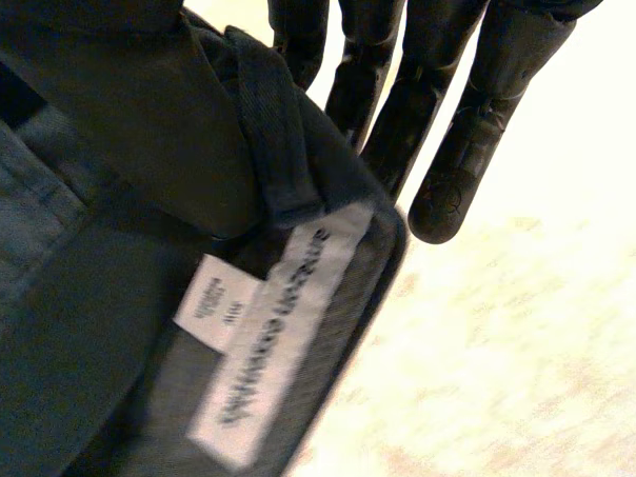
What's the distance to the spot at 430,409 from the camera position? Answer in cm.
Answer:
63.2 cm
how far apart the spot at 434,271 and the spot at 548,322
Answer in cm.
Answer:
17.4 cm
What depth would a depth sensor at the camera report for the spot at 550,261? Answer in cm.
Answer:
61.7 cm
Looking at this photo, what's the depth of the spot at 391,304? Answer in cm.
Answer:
66.3 cm
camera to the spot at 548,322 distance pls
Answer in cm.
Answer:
60.8 cm
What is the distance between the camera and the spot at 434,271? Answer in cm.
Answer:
65.3 cm
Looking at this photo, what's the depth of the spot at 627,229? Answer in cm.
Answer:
59.9 cm
